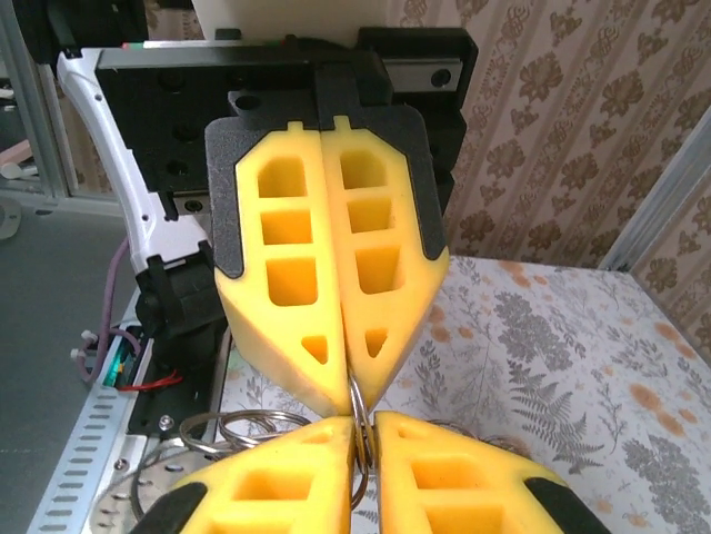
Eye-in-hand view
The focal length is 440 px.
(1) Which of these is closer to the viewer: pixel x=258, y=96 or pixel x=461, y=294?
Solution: pixel x=258, y=96
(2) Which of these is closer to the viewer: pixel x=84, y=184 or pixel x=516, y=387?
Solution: pixel x=516, y=387
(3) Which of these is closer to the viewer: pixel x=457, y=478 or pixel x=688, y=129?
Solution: pixel x=457, y=478
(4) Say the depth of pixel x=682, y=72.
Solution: about 65.4 centimetres
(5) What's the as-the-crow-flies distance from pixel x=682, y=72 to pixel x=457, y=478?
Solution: about 82.1 centimetres
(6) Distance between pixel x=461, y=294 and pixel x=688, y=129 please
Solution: about 47.8 centimetres
